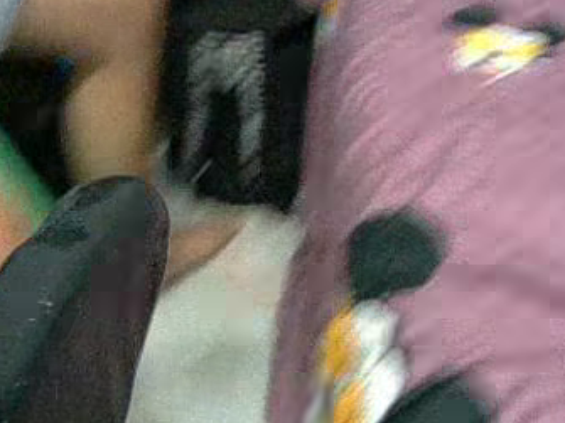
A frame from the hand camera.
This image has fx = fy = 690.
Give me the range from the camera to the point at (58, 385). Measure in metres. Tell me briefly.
The point at (58, 385) appears at a camera distance of 0.068 m.
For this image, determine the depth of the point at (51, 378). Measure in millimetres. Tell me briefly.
In camera coordinates, the point at (51, 378) has a depth of 66 mm.
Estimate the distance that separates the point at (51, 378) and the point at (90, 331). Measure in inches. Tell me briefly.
The distance of the point at (51, 378) from the point at (90, 331) is about 0.3 in.
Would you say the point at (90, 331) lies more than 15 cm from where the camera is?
No.
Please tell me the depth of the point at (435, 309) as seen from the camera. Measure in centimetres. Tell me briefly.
Seen from the camera, the point at (435, 309) lies at a depth of 46.1 cm.
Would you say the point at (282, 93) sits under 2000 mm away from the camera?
Yes.
